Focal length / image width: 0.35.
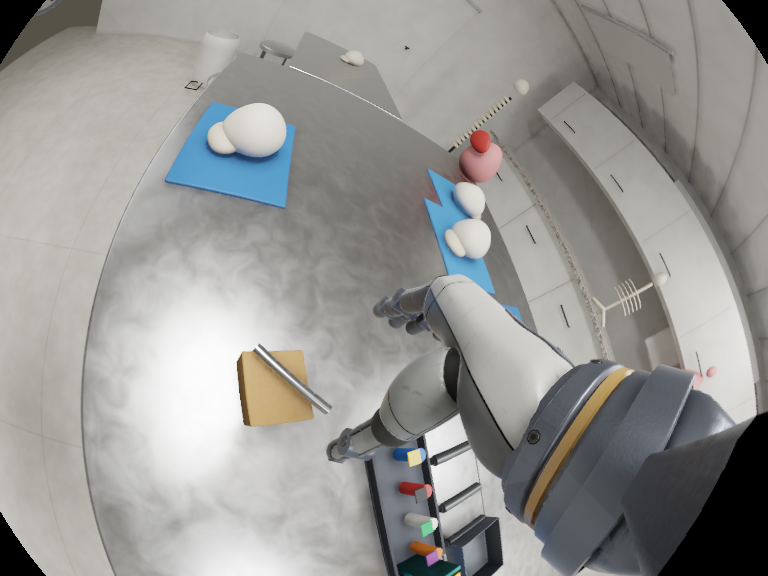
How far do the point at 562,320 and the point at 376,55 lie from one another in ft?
13.23

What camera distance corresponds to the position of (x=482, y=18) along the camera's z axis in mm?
2096

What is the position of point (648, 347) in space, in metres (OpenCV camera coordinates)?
(3.237, 0.728, 2.072)

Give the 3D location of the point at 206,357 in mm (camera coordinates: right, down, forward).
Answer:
(-265, 104, 330)

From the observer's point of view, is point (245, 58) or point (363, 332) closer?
point (363, 332)

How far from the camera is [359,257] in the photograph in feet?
2.03

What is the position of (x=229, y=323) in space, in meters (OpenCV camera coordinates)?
(-0.247, 0.057, 0.376)

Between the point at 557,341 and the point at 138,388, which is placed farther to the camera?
the point at 557,341

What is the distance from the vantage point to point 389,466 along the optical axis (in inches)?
16.29

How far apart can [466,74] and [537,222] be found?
96.95 inches

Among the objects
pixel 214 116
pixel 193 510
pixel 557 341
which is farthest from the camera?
pixel 557 341

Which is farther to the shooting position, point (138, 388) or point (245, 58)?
point (245, 58)

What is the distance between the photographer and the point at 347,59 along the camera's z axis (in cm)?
148.4

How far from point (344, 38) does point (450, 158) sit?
265.5 cm

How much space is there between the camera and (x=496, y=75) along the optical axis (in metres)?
2.96

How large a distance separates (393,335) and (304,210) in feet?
1.14

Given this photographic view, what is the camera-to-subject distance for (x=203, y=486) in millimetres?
237

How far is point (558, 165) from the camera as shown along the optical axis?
11.960 ft

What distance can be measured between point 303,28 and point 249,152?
332.9 centimetres

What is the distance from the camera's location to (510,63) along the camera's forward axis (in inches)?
107.63

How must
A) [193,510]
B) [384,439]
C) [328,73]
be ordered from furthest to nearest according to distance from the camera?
[328,73] → [193,510] → [384,439]

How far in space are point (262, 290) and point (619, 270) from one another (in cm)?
428.8

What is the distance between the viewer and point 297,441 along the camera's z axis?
0.36 metres
